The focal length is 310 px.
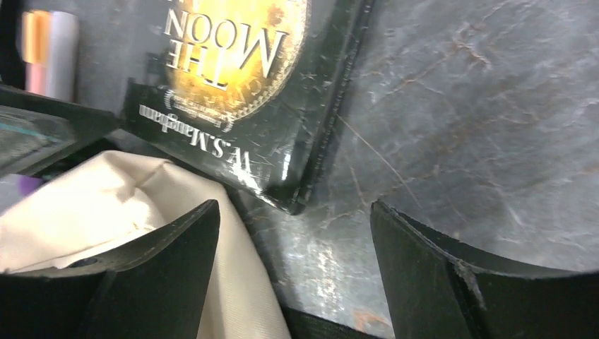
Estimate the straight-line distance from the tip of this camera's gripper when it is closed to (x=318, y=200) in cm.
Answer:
2.3

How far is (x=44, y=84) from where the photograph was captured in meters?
0.27

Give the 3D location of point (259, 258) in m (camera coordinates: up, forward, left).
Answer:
(-0.053, 0.185, 0.023)

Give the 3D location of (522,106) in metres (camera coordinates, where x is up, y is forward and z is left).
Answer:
(0.026, 0.123, -0.091)

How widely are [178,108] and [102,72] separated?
0.372ft

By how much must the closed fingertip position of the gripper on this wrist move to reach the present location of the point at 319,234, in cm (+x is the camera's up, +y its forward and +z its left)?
(-1.9, 2.0, -1.4)

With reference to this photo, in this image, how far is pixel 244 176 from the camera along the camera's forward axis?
6.69 inches

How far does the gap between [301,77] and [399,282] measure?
9.9 centimetres

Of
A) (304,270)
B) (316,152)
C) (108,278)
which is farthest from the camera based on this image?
(304,270)

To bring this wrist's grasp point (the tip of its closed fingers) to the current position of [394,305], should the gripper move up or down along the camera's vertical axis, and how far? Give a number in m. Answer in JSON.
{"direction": "down", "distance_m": 0.034}

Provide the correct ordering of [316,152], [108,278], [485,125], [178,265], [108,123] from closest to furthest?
[108,278] < [178,265] < [485,125] < [316,152] < [108,123]

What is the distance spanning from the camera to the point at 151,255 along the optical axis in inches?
3.22

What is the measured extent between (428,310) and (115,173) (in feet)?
0.61

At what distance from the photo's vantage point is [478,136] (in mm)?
131

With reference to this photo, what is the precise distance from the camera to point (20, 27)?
0.969 feet

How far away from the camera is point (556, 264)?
0.12 meters

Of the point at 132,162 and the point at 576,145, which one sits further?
the point at 132,162

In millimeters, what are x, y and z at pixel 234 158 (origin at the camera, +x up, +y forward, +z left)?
(7, 171, 35)

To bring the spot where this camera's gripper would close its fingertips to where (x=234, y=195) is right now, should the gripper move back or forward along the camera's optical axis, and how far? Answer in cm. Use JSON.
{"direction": "forward", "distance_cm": 4.5}

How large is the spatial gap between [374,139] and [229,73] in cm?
8.4

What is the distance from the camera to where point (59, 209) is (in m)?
0.21

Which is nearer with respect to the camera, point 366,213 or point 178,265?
point 178,265

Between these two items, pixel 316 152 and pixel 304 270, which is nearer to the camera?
pixel 316 152

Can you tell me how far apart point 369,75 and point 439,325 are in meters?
0.11

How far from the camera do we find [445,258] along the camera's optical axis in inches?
3.09

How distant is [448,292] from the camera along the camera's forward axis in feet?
0.24
